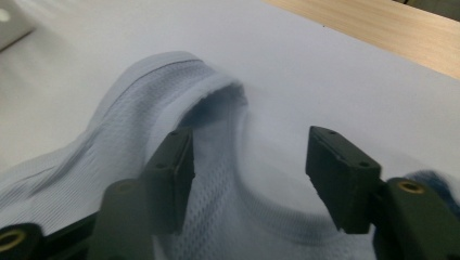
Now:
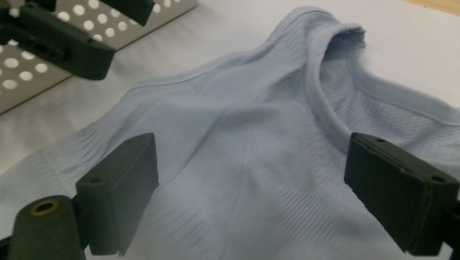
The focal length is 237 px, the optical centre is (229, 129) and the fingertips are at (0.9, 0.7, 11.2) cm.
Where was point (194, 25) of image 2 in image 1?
[25, 65]
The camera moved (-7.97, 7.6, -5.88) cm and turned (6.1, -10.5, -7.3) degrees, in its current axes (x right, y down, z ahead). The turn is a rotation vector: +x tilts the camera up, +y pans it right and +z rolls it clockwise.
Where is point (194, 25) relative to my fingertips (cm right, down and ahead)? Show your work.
Match in image 1: (25, 65)
Lens distortion: small
Without the rotation = (25, 65) rotated by (-6.1, 10.5, 7.3) degrees = (101, 78)
Shift in x = 101 - 194 = -93 px
Pixels from centre = 101 - 229 = -128 px
Depth = (focal length * move right - pixels from centre * move ahead) / shift = (237 * (-7.97) - (-128) * (-5.88)) / (-93) = (-1888.89 - 752.64) / (-93) = -2641.53 / (-93) = 28.4 cm
Right of the camera = (x - centre x) * depth / focal length = (194 - 229) * 28.4 / 237 = -4.2 cm
Down from the camera = (y - centre y) * depth / focal length = (25 - 129) * 28.4 / 237 = -12.5 cm
From the fingertips = (right, down, depth) - fingertips = (-4.2, -12.5, 28.4) - (0.9, 0.7, 11.2) = (-5.1, -13.2, 17.2) cm
Between the fingers? no
